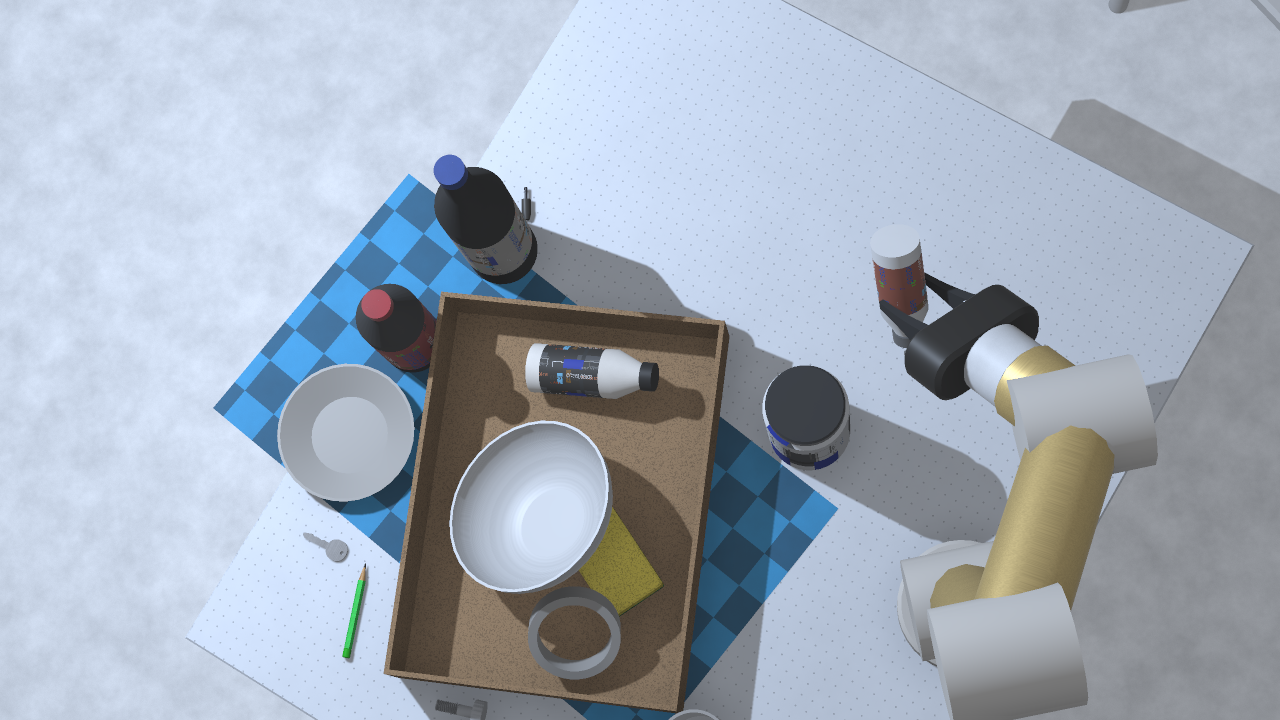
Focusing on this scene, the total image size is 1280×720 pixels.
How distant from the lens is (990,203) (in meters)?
2.239

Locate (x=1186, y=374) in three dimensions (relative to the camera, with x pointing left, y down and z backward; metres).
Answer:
(-0.777, 0.021, -2.992)

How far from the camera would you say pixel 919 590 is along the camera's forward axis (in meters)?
2.024

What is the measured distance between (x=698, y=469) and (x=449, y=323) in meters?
0.307

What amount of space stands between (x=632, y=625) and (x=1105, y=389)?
0.607 m

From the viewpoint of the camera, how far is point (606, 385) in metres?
2.178

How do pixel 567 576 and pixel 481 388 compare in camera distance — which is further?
pixel 481 388

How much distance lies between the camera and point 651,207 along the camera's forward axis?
2.278 metres

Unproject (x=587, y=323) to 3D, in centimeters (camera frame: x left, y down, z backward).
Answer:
(5.6, -3.9, -224.4)

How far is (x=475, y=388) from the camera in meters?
2.255

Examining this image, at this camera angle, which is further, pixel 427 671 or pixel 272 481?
pixel 272 481

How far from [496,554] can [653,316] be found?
0.976ft

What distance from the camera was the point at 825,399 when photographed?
6.758 feet

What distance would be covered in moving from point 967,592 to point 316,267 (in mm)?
1559

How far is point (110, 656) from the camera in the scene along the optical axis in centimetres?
307.6

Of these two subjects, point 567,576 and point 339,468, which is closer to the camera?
point 567,576

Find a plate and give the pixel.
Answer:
(345, 432)

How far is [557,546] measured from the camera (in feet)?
7.146
